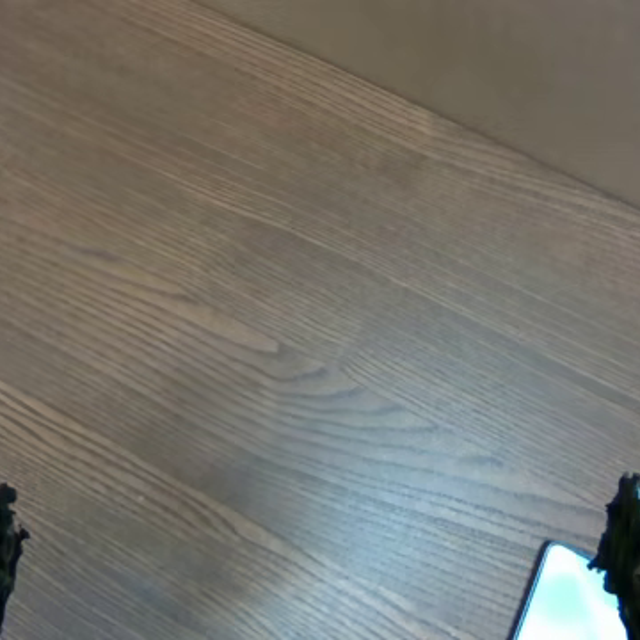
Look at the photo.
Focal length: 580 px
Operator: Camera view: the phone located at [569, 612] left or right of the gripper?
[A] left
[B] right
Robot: [B] right
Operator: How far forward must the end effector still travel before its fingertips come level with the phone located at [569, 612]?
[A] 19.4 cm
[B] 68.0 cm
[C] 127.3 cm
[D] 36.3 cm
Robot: [A] 19.4 cm
